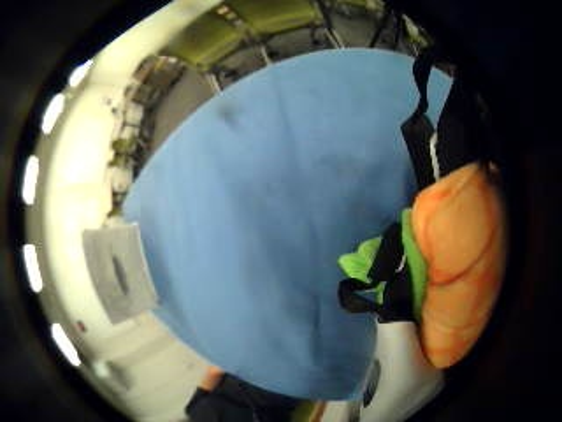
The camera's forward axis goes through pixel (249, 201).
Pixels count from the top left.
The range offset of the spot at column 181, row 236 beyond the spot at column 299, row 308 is 3.1 inches.
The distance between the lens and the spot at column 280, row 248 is 4.5 inches.
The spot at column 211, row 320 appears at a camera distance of 6.5 inches.
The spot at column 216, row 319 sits 6.2 inches from the camera.
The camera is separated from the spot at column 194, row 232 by 6.6 inches.
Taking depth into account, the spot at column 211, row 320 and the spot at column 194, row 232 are 5.8 inches apart.
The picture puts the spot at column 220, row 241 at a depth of 5.8 inches.
